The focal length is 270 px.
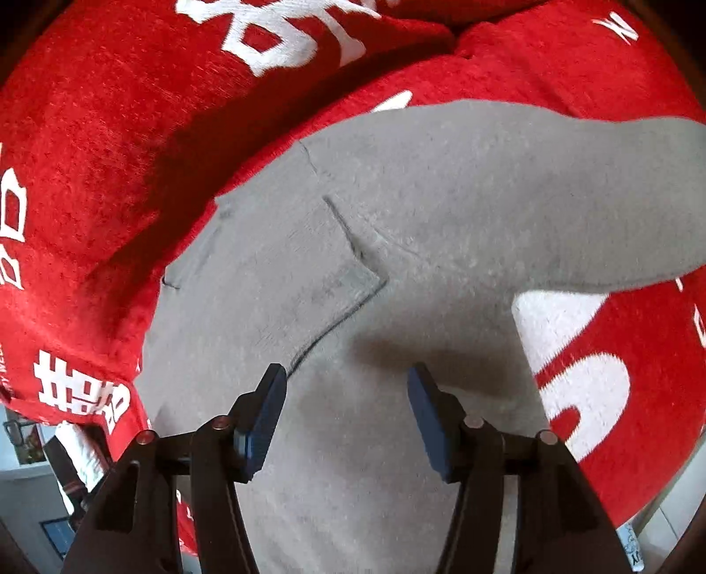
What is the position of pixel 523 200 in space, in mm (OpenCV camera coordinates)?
(99, -56, 125)

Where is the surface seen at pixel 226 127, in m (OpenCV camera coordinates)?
(-0.107, -0.149, 0.187)

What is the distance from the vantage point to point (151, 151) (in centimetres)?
16.7

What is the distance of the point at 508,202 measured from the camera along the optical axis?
129mm

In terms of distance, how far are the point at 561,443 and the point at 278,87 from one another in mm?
279

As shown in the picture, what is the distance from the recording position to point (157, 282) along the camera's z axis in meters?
0.300

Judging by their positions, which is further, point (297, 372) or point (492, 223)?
point (297, 372)

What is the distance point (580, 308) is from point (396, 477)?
144mm

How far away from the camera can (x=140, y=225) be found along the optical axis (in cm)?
22.4

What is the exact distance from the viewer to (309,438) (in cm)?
17.0

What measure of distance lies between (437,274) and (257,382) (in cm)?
15.2

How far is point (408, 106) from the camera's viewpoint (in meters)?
0.176

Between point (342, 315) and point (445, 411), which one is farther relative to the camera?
point (342, 315)

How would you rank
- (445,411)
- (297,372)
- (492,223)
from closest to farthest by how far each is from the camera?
1. (445,411)
2. (492,223)
3. (297,372)

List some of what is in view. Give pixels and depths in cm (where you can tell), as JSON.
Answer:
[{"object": "garment", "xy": [397, 274], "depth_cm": 15.4}, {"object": "red blanket", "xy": [110, 133]}]

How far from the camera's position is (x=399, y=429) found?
0.141 metres

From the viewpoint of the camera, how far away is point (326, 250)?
18.0 cm

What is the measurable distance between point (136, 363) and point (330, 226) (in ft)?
1.529
